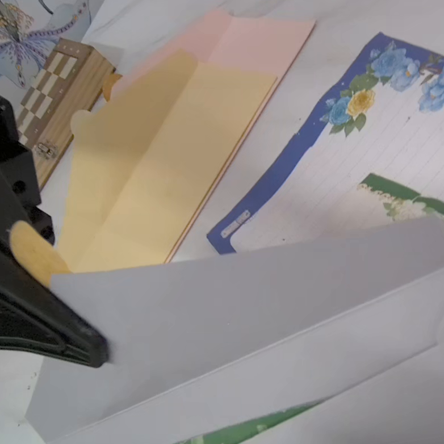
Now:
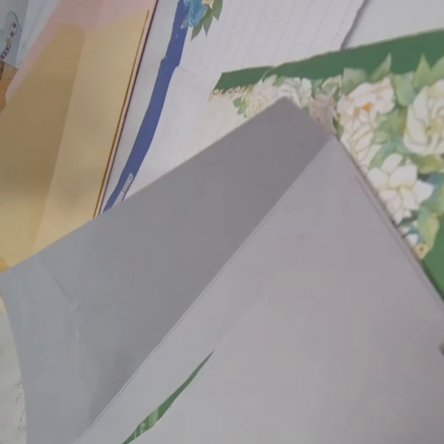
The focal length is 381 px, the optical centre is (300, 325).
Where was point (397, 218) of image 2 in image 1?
out of view
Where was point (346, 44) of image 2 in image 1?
out of view
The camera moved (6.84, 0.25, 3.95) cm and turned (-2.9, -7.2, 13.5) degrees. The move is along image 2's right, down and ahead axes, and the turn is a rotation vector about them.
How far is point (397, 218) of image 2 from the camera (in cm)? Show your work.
In image 1: out of view, so can't triangulate
Depth by eye ≈ 9.6 cm
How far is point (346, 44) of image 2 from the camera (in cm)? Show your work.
In image 1: out of view, so can't triangulate
Depth by eye ≈ 11.6 cm
